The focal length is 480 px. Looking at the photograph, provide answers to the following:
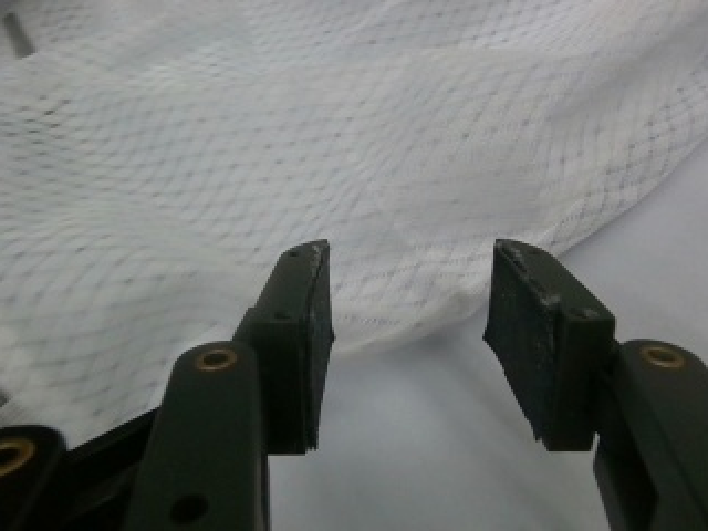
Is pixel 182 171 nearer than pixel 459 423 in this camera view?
No

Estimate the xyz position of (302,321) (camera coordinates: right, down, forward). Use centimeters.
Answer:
(-0.8, 0.9, 7.5)

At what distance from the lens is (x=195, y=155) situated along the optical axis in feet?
0.69

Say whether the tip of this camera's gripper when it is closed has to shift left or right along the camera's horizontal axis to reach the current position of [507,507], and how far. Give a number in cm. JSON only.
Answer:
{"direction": "right", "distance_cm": 2.4}

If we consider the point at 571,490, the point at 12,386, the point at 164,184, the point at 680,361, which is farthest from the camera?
the point at 164,184

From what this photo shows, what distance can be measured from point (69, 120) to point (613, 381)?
9.72 inches

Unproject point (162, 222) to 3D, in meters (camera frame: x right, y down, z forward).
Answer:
(-0.075, -0.017, 0.195)

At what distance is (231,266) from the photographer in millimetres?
179

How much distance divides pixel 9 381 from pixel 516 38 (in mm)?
230

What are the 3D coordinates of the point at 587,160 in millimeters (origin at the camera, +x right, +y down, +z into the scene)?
(84, -38, 167)

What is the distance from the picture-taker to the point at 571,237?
0.16 metres

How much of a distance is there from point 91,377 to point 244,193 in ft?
0.28

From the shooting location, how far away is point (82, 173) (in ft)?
0.70

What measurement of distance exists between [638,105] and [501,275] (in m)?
0.13

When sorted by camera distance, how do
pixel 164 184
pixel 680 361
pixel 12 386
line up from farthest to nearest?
pixel 164 184
pixel 12 386
pixel 680 361

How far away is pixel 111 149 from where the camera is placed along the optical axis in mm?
218

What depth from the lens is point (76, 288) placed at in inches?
6.71

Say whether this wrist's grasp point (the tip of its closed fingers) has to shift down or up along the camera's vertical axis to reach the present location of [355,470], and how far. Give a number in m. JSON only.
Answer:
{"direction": "down", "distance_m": 0.052}

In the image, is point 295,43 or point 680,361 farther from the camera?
point 295,43

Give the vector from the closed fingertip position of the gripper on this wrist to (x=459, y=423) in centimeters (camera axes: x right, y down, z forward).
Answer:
(1.5, 3.9, 2.6)

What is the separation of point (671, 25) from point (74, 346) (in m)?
0.24

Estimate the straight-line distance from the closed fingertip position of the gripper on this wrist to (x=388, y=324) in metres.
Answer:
0.04

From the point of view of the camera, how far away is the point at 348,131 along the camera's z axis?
19.8 centimetres

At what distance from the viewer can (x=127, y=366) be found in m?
0.16

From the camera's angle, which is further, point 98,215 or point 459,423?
point 98,215

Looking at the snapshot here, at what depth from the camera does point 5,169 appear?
21.4 cm
